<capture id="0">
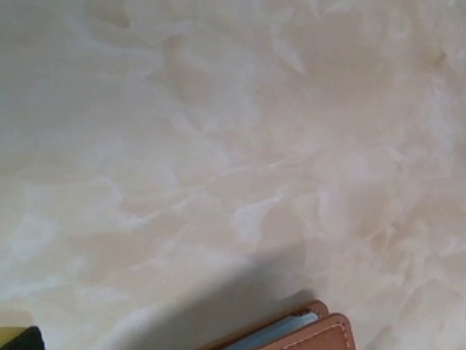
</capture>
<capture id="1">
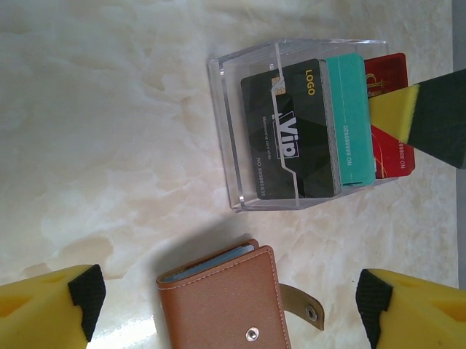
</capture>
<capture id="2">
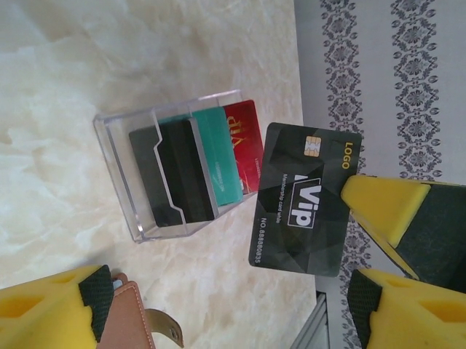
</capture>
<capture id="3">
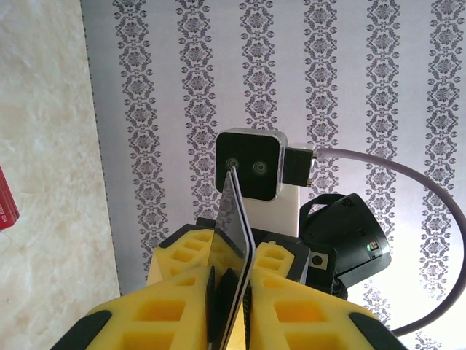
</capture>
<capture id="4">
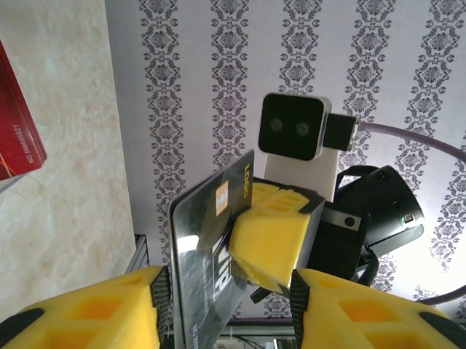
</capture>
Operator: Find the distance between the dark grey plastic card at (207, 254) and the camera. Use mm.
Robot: About 105mm.
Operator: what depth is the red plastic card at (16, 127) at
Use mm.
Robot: About 174mm.
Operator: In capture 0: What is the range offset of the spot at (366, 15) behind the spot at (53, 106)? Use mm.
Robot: About 61mm.
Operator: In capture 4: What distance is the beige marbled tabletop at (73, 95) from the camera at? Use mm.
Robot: About 370mm.
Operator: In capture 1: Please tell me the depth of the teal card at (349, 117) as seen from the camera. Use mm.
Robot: About 186mm.
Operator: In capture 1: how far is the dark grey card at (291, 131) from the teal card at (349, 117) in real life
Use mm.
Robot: About 39mm.
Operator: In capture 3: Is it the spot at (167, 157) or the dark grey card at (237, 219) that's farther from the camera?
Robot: The spot at (167, 157).
